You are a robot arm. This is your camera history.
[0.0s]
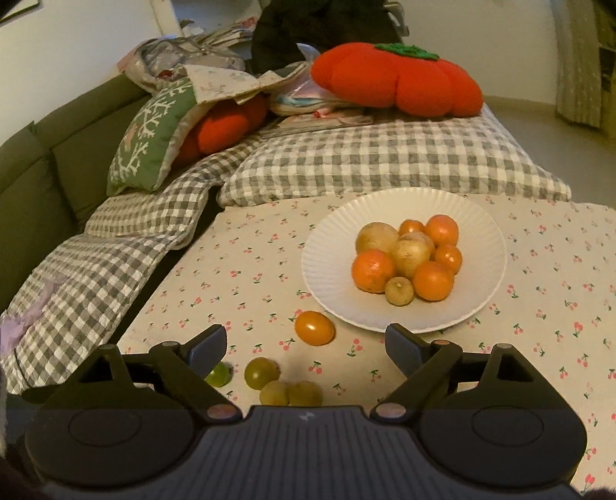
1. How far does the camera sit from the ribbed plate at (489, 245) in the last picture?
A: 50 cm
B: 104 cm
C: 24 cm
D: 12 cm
C
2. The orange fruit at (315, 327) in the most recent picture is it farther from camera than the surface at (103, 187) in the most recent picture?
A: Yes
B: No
B
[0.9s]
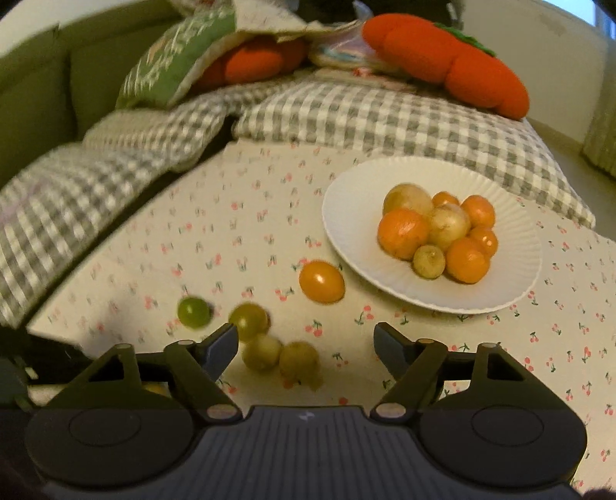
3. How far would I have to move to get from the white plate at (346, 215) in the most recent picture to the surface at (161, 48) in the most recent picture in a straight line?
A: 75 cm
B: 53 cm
B
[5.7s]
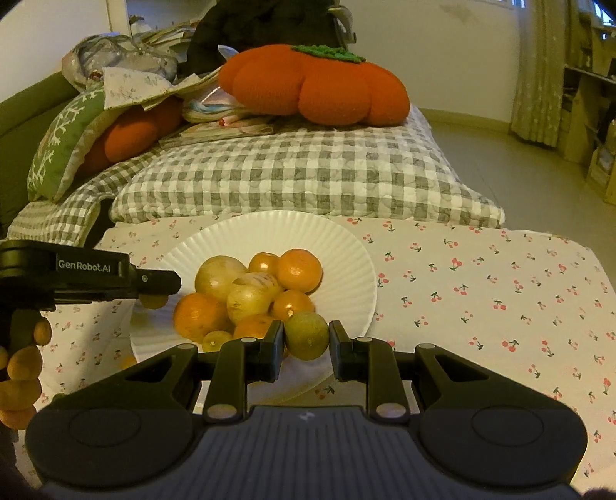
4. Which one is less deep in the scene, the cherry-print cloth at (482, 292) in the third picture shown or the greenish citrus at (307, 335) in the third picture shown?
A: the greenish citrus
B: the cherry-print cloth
A
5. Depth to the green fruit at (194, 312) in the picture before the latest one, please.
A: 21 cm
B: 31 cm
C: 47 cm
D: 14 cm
A
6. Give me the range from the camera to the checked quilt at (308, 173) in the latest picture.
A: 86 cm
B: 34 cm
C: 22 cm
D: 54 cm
B
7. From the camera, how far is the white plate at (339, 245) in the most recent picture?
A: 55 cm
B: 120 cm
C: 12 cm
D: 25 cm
D
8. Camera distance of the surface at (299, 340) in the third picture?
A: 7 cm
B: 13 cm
B
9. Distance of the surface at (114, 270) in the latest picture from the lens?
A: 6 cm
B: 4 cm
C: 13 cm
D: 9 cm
C
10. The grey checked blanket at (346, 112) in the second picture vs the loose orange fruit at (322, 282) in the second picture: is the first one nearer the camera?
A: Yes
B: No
B
